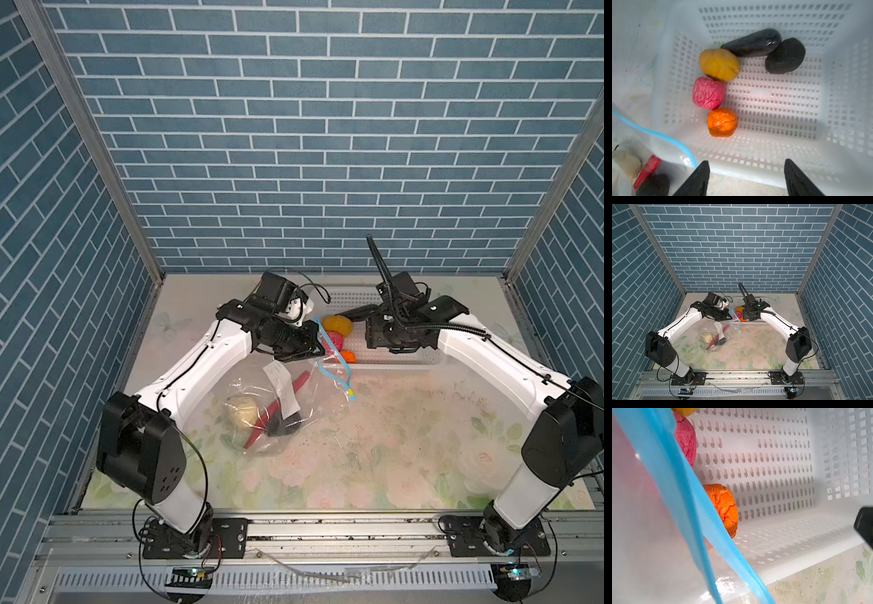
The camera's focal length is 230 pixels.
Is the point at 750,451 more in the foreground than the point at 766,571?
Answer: no
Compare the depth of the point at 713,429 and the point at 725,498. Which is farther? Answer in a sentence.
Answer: Measured from the camera, the farther of the point at 713,429 and the point at 725,498 is the point at 713,429.
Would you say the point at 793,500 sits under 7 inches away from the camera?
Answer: no
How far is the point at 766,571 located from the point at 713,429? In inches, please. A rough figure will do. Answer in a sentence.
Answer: The point at 766,571 and the point at 713,429 sit about 7 inches from each other.
